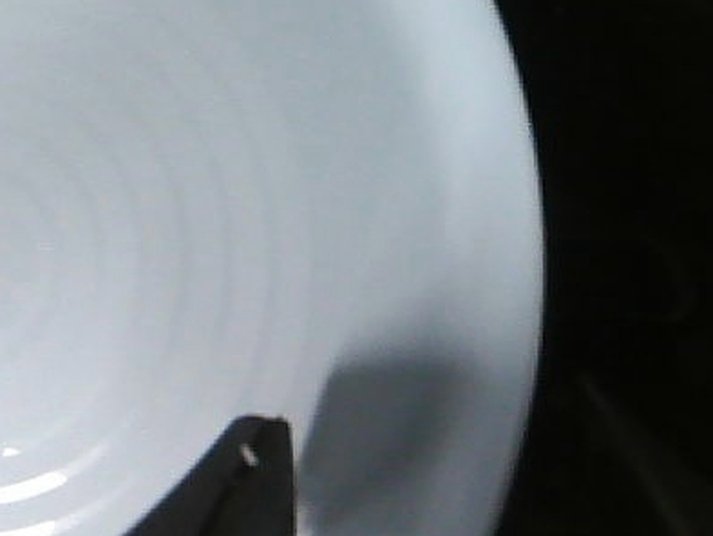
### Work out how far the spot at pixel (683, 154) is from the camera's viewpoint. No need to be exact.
13 centimeters

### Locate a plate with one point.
(73, 181)

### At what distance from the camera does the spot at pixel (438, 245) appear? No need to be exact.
12 centimeters

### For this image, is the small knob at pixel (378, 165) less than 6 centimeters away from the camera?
This image doesn't seem to have a small knob in it.

